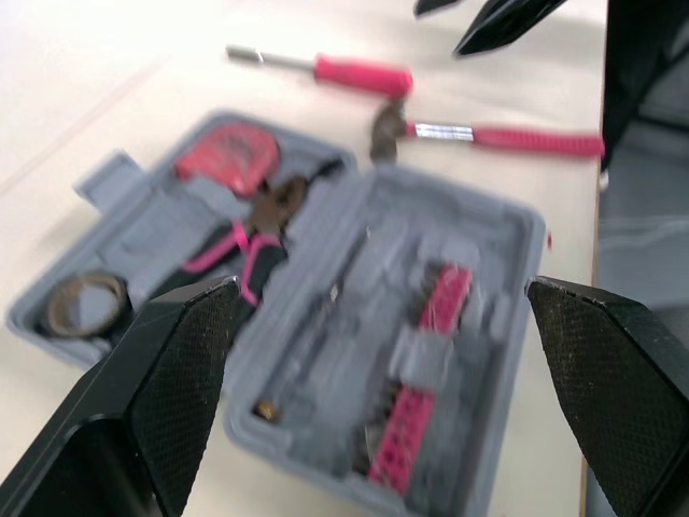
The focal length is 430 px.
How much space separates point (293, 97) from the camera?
36.5cm

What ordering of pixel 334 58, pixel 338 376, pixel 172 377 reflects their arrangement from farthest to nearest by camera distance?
pixel 334 58 → pixel 338 376 → pixel 172 377

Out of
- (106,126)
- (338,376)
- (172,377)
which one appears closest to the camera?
(172,377)

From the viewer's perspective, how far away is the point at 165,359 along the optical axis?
0.063m

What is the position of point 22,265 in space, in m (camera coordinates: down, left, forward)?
(0.005, 0.193, 0.252)

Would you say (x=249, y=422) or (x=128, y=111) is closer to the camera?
(x=249, y=422)

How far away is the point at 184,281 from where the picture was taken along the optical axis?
0.233 m

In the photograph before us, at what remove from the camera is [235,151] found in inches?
11.41

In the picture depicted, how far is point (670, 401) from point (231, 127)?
0.297 m

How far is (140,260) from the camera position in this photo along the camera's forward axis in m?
0.250

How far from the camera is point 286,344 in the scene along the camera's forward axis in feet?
0.710

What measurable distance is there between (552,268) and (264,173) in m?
0.199

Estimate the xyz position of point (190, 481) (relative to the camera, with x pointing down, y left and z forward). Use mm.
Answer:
(38, 26, 71)

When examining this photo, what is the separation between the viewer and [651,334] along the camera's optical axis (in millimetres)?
67

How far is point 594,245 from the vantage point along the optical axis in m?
0.290

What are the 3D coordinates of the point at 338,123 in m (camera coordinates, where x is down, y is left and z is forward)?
(-0.109, 0.005, 0.347)

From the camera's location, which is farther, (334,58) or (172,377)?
(334,58)

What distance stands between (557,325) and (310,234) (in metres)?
0.180

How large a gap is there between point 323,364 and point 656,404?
0.553 ft

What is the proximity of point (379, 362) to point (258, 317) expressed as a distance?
0.067 m

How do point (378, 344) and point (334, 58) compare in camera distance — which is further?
point (334, 58)

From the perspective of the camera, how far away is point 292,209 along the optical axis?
0.882 feet

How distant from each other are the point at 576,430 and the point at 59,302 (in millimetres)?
246
